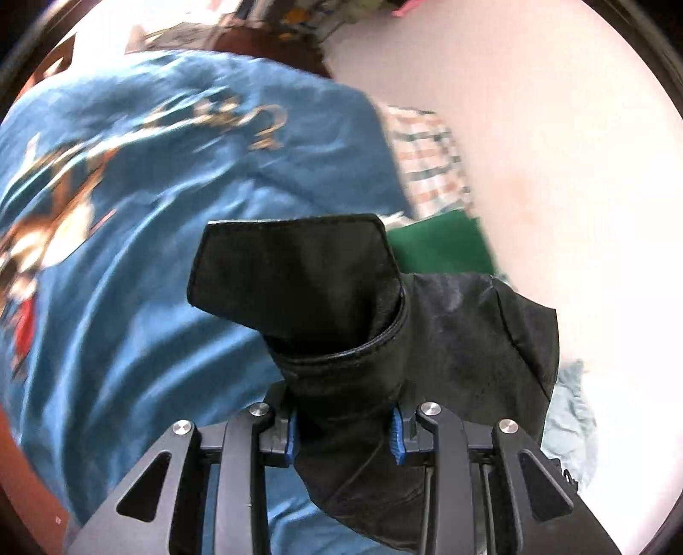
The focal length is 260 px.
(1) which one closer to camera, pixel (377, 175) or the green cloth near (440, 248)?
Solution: The green cloth near (440, 248)
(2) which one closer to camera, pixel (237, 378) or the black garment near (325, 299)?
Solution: The black garment near (325, 299)
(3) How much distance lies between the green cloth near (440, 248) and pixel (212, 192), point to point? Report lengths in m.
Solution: 0.399 m
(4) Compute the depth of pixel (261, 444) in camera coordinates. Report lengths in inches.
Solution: 2.6 in
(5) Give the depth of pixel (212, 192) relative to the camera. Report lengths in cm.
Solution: 29.8 cm
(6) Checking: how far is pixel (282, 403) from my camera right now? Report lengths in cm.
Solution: 8.5 cm
